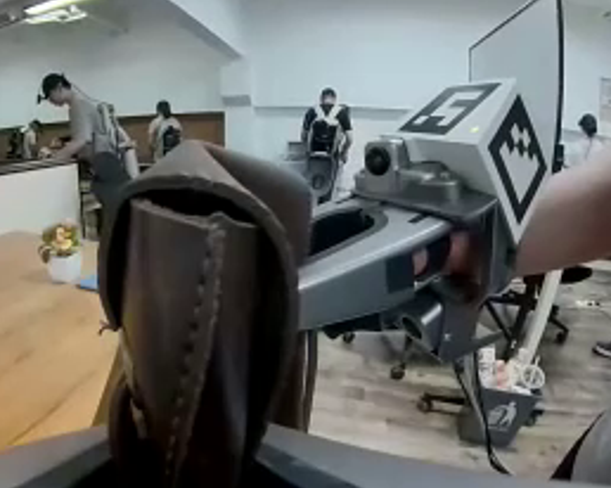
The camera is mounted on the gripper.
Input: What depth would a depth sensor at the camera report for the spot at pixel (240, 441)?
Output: Approximately 7.7 centimeters.
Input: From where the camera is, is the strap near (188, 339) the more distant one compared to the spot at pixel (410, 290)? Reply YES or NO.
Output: NO.
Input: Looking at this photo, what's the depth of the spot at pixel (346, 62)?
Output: 427.6 centimeters.
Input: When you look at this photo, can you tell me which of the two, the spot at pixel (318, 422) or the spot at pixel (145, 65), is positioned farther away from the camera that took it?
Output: The spot at pixel (145, 65) is further.
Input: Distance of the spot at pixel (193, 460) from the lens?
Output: Depth: 7.2 centimeters.
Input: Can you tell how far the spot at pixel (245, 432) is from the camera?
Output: 7.8 centimeters from the camera.
